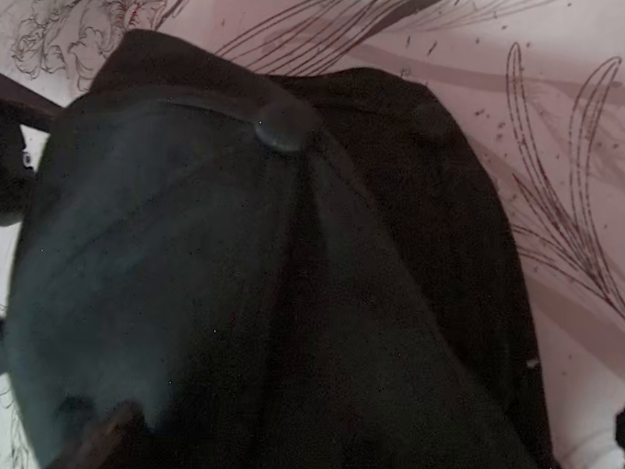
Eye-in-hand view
- distance camera to the surface at <365, 118>: 16.4 centimetres.
- range to the surface at <530, 332>: 14.4 centimetres.
- measured distance the surface at <490, 37> to the surface at <538, 4>: 1.8 centimetres.
